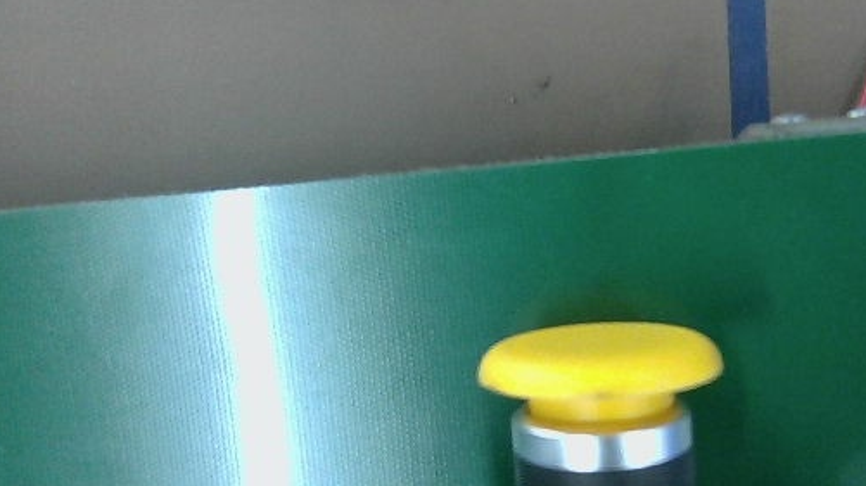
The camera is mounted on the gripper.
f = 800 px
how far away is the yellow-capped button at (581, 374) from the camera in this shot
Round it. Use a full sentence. Seen from the camera, the yellow-capped button at (581, 374) lies at a depth of 13 cm.
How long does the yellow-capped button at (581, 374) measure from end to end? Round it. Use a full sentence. Taking its longest dimension, the yellow-capped button at (581, 374) measures about 4 cm.
